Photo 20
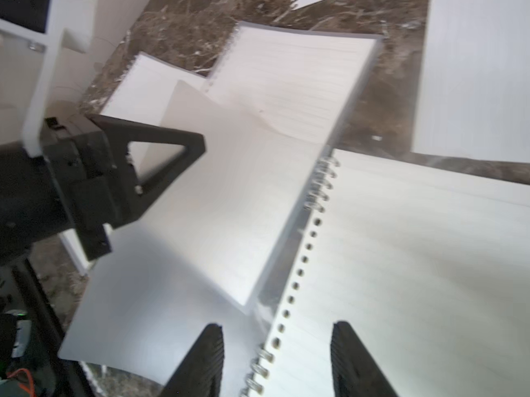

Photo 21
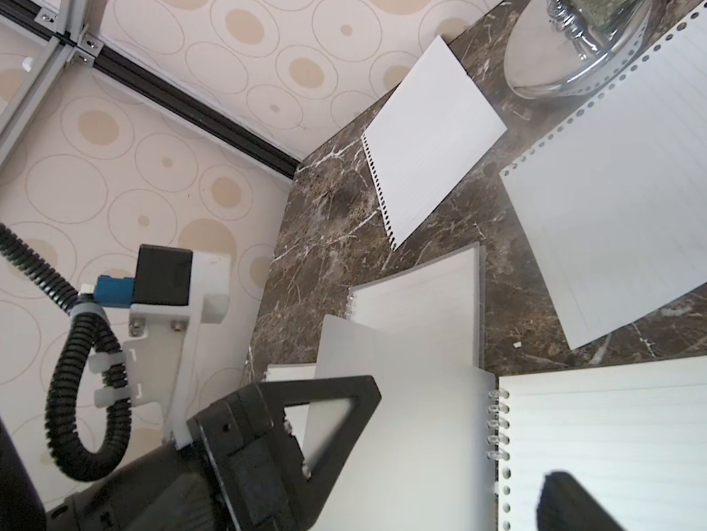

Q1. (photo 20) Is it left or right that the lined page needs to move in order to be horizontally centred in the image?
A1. left

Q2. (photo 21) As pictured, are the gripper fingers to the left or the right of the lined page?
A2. left

